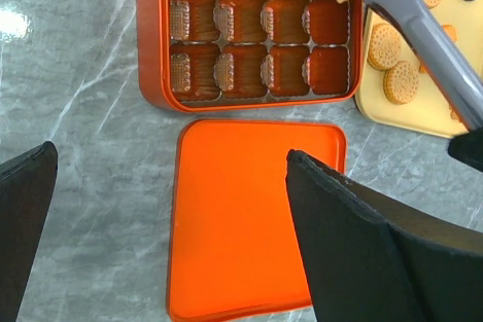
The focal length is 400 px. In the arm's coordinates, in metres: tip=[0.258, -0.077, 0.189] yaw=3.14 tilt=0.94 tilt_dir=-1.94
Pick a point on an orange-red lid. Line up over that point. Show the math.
Orange-red lid: pixel (236, 267)
Spot straight below the gripper: (78, 125)
Gap right in the picture ≈ 0.145 m
Gap up in the picture ≈ -0.138 m
Picture right, in the arm's axes = (cos(yaw), sin(yaw)) = (cos(3.14), sin(3.14)) = (-1.000, 0.002)
Picture up, in the arm's axes = (-sin(yaw), cos(yaw)) = (-0.002, -1.000)
Move = gap right * picture right + gap up * picture up = 0.145 * (-1.000, 0.002) + (-0.138) * (-0.002, -1.000) = (-0.145, 0.138) m
New position = tip + move = (0.258, -0.077) + (-0.145, 0.138) = (0.113, 0.061) m
Length of the move = sqrt((-0.145)^2 + 0.138^2) = 0.200 m
Already lined up (within 0.02 m)? 0.200 >= 0.02, so no
